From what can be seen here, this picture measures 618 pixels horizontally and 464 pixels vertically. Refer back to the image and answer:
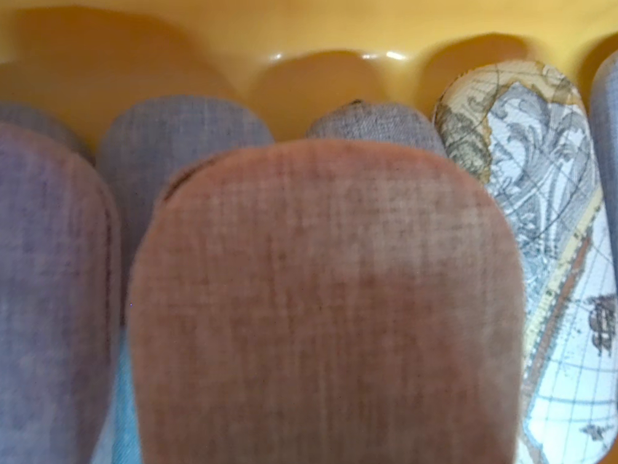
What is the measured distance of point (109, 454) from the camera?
0.103 m

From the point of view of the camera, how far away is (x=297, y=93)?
169 millimetres

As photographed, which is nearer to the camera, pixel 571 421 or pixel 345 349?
pixel 345 349

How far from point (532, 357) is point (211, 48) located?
0.513 feet

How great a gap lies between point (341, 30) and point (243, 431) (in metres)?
0.135

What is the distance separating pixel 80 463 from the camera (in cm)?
10.1

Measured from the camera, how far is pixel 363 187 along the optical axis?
0.059 m

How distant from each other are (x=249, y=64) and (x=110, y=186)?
0.067m

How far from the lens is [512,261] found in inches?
2.41

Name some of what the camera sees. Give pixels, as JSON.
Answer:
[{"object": "tan glasses case", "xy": [324, 340]}]

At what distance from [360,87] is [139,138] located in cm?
8.8

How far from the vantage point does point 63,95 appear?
158 millimetres

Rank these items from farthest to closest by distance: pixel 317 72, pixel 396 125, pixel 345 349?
pixel 317 72, pixel 396 125, pixel 345 349

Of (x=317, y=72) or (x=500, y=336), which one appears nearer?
(x=500, y=336)

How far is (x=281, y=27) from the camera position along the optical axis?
14.9 centimetres

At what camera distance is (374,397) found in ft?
0.195

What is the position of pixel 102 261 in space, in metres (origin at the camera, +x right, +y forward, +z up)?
(-0.049, 0.102, -0.007)

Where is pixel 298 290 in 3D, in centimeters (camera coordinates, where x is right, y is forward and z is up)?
(-0.1, 5.8, -0.8)
